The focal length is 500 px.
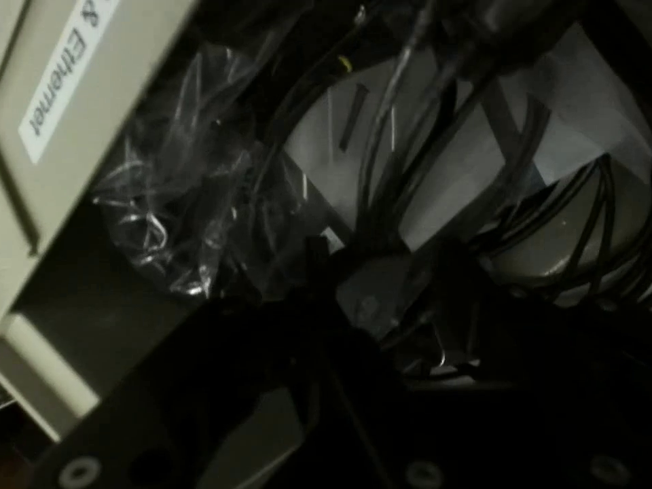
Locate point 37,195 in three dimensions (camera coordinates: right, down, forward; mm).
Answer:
(-90, -15, 153)

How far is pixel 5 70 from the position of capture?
0.15 metres

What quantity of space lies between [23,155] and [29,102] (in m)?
0.02

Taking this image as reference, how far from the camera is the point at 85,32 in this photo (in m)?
0.13

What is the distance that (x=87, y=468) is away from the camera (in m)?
0.07

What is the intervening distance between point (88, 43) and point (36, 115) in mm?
33

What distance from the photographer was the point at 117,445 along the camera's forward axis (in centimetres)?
7.7

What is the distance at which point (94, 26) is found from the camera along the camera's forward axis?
0.13 meters

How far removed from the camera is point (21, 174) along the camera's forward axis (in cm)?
15.6

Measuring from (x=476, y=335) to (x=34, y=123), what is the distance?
0.14 m

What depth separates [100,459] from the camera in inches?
2.93

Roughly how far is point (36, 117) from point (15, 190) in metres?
0.03

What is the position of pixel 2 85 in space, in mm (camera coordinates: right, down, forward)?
(-102, -50, 154)

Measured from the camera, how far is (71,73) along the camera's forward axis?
0.443ft
